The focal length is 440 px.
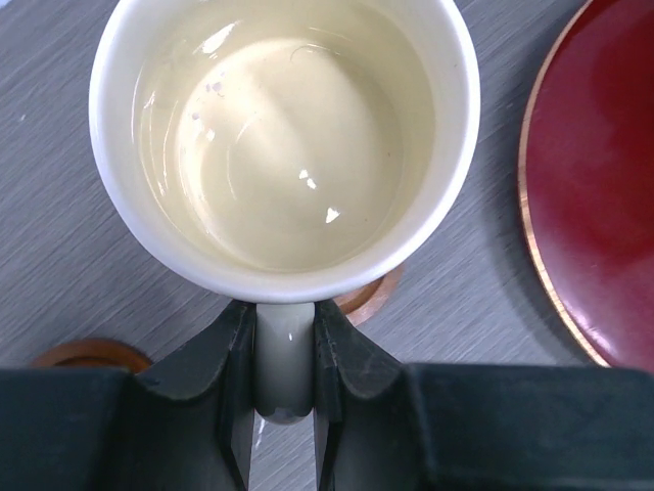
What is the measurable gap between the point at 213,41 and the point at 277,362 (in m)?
0.094

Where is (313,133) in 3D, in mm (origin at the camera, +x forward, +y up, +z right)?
(143, 36, -5)

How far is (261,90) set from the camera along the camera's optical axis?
0.465 ft

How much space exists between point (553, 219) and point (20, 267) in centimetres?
33.9

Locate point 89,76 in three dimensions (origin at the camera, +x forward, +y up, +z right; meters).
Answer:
(0.279, 0.112, -0.157)

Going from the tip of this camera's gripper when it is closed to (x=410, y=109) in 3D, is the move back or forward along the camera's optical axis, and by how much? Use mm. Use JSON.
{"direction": "back", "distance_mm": 20}

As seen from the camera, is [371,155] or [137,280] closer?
[371,155]

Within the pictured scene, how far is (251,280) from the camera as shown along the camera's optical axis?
107 millimetres

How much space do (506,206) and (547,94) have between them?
75 millimetres

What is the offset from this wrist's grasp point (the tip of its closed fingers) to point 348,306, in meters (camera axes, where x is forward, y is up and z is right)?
(0.122, -0.018, 0.028)

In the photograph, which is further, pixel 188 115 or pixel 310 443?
pixel 310 443

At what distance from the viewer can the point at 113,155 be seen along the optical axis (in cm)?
10.1

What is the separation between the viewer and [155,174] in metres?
0.118

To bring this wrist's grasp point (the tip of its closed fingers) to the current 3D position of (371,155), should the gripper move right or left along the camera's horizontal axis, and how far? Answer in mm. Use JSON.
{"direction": "right", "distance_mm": 29}

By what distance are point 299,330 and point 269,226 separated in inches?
1.61

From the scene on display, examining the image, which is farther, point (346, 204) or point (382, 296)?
point (382, 296)

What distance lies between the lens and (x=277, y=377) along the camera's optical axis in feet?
0.373

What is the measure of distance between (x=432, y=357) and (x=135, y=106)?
22.7 centimetres

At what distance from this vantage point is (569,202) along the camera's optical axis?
0.932 feet

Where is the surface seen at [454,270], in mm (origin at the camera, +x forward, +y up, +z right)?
(281, -16, 78)

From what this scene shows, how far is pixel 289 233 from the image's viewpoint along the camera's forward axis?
0.463ft

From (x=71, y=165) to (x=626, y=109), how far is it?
13.98 inches

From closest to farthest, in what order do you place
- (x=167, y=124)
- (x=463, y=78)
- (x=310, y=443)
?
1. (x=463, y=78)
2. (x=167, y=124)
3. (x=310, y=443)

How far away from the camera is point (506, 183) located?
0.936 ft

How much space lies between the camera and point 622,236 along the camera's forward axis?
0.284 metres

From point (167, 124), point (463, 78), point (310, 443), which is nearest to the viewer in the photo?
point (463, 78)

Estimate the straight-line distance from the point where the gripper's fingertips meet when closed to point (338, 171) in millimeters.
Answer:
47
